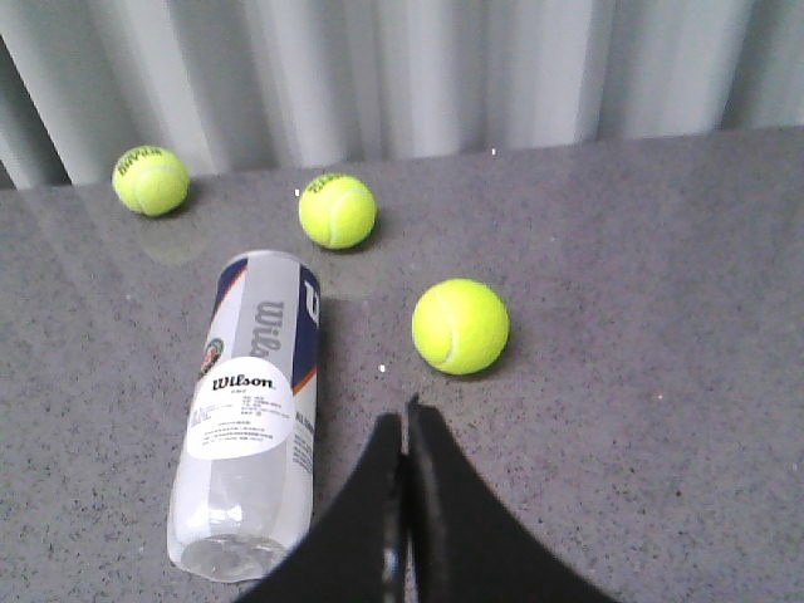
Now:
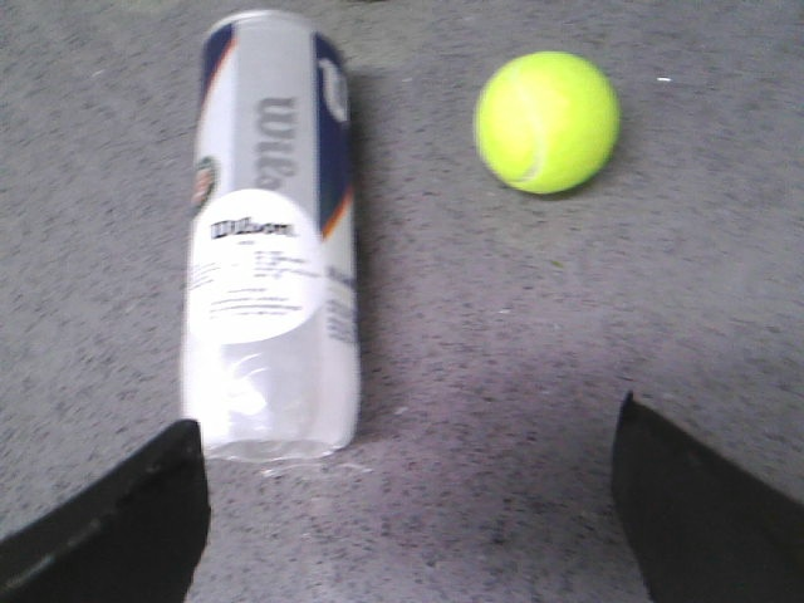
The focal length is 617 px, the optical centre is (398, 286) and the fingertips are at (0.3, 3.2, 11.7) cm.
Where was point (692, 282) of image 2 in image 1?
[572, 437]
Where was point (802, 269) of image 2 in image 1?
[650, 428]
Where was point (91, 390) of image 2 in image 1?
[80, 533]
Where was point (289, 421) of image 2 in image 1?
[256, 518]
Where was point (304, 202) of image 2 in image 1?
[283, 367]
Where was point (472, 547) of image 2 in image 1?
out of view
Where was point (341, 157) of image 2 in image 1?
[312, 343]
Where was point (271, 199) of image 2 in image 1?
[259, 363]
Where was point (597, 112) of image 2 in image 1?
[492, 315]
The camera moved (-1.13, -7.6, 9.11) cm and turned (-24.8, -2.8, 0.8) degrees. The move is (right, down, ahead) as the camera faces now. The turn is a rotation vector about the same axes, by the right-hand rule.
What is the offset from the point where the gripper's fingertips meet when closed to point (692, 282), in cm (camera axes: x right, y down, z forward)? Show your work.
Same point in image 1: (572, 437)
Lens distortion: small
With the camera's turn undone = (572, 437) rotated by (24.8, 2.8, -0.8) degrees = (604, 163)
Disparity in y = 163 - 282 = -119 px
Pixels from centre = 163 - 286 = -123 px
Depth = (focal length * move down - pixels from centre * move ahead) / disparity = (617 * (-7.6) - (-123) * 9.11) / (-119) = (-4689.2 - (-1120.53)) / (-119) = -3568.67 / (-119) = 30.0 cm
Right of the camera = (x - centre x) * depth / focal length = (692 - 398) * 30.0 / 617 = 14.3 cm
Down from the camera = (y - centre y) * depth / focal length = (282 - 286) * 30.0 / 617 = -0.2 cm
Offset = (right, down, depth) - fingertips = (14.3, -0.2, 30.0) - (0.3, 3.2, 11.7) = (14.0, -3.4, 18.3) cm
If I closed now, would that point be between the fingertips? no
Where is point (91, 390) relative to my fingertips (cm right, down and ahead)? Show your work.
Same point in image 1: (80, 533)
Lens distortion: small
With the camera's turn undone = (80, 533) rotated by (24.8, 2.8, -0.8) degrees = (140, 255)
Disparity in y = 255 - 390 = -135 px
Pixels from centre = 255 - 286 = -31 px
Depth = (focal length * move down - pixels from centre * move ahead) / disparity = (617 * (-7.6) - (-31) * 9.11) / (-135) = (-4689.2 - (-282.41)) / (-135) = -4406.79 / (-135) = 32.6 cm
Right of the camera: about -16.1 cm
Down from the camera: about 5.4 cm
Offset = (right, down, depth) - fingertips = (-16.1, 5.4, 32.6) - (0.3, 3.2, 11.7) = (-16.4, 2.2, 20.9) cm
If I closed now, would that point be between the fingertips? no
